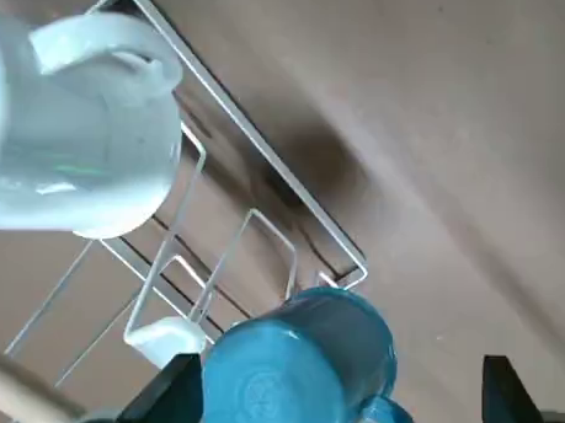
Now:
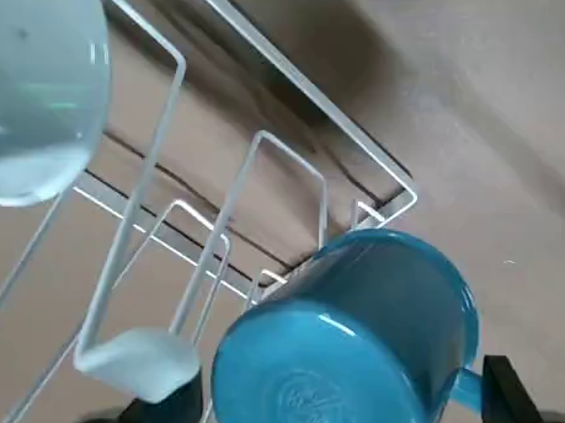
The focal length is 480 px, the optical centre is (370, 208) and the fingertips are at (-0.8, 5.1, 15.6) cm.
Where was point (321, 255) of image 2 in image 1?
[289, 301]
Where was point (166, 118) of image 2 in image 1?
[187, 194]
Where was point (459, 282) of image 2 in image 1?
[389, 338]
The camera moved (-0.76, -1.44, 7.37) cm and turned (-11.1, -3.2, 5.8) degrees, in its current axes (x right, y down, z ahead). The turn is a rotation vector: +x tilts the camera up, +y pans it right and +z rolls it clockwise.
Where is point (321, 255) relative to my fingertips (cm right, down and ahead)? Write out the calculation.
Match in image 1: (289, 301)
Lens distortion: small
Without the rotation = (289, 301) rotated by (11.1, 3.2, -5.8) degrees = (323, 213)
Shift in y = 213 - 255 = -42 px
Pixels from centre = 213 - 208 = 5 px
Depth = (focal length × move down - pixels from centre × move ahead) / shift = (480 × (-1.44) - 5 × 7.37) / (-42) = (-691.2 - 36.85) / (-42) = -728.05 / (-42) = 17.3 cm
Right of the camera = (x - centre x) × depth / focal length = (321 - 370) × 17.3 / 480 = -1.8 cm
Down from the camera = (y - centre y) × depth / focal length = (255 - 208) × 17.3 / 480 = 1.7 cm
From the fingertips = (right, down, depth) - fingertips = (-1.8, 1.7, 17.3) - (-0.8, 5.1, 15.6) = (-1.0, -3.4, 1.7) cm
If I closed now, would that point be between the fingertips? no
